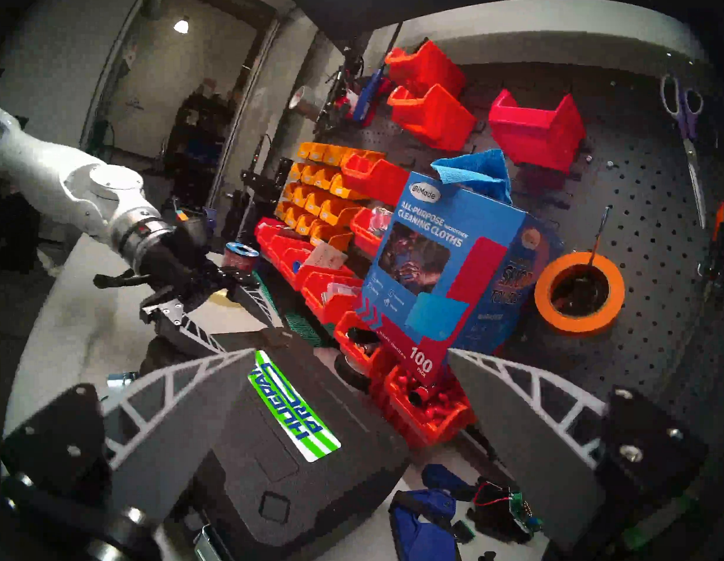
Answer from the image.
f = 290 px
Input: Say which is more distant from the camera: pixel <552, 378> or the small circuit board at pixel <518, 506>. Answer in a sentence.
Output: Seen from the camera, of pixel <552, 378> and the small circuit board at pixel <518, 506> the further one is the small circuit board at pixel <518, 506>.
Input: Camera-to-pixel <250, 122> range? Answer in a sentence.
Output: The range from the camera to pixel <250, 122> is 182.0cm.
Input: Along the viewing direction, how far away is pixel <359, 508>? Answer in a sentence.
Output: The camera is separated from pixel <359, 508> by 22.9cm.
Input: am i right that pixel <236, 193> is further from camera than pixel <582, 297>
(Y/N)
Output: Y.
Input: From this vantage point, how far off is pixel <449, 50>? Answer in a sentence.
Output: In this image, the depth of pixel <449, 50> is roughly 76.5cm.
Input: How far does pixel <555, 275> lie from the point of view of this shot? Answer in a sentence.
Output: By my estimate, pixel <555, 275> is 38.0cm from the camera.
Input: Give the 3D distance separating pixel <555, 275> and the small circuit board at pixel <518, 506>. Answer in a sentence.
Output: Pixel <555, 275> and the small circuit board at pixel <518, 506> are 32.1cm apart.
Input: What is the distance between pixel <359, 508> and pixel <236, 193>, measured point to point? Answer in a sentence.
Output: The distance from pixel <359, 508> to pixel <236, 193> is 105.0cm.
